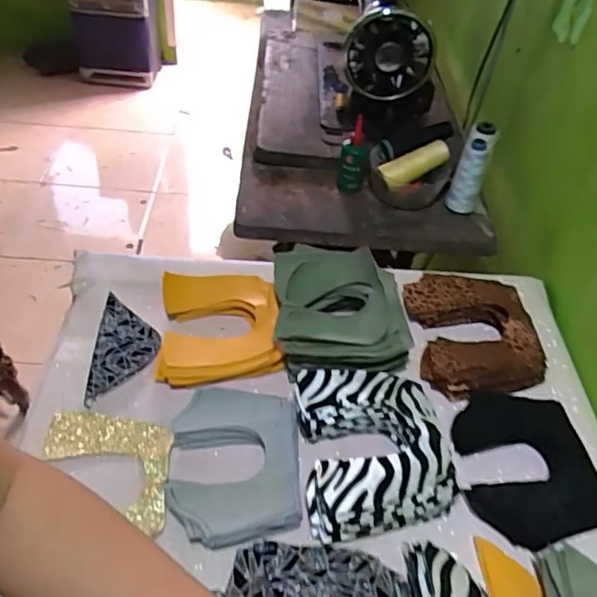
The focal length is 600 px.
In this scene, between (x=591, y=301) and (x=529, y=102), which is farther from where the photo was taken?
(x=529, y=102)

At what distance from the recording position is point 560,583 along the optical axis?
1.628ft

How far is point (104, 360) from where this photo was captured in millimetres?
652

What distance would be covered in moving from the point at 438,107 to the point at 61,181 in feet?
5.03

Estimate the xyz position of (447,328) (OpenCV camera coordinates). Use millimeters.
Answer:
(184, 37, 737)

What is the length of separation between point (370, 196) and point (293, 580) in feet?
2.01

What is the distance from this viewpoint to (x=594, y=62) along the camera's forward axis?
746 millimetres

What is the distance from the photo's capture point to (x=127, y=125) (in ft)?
7.69

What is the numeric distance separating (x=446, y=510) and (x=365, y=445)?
0.353 ft

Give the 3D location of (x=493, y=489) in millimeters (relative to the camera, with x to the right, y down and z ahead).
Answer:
(184, 180, 562)

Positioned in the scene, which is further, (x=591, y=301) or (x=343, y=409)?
(x=591, y=301)

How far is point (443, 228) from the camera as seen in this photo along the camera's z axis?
0.85 m

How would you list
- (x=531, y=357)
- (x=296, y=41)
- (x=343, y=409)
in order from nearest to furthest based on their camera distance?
(x=343, y=409)
(x=531, y=357)
(x=296, y=41)

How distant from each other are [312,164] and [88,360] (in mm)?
492

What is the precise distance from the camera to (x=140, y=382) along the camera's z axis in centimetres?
64.3

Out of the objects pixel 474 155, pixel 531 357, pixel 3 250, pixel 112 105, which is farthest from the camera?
pixel 112 105

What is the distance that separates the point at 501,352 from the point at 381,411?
0.578ft

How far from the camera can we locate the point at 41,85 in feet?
8.02

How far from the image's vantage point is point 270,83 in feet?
3.71

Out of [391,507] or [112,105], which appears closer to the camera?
[391,507]

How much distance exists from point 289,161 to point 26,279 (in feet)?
3.59

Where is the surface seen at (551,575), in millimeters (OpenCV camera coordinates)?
(215, 235, 505)

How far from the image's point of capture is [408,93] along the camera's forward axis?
93.0 centimetres
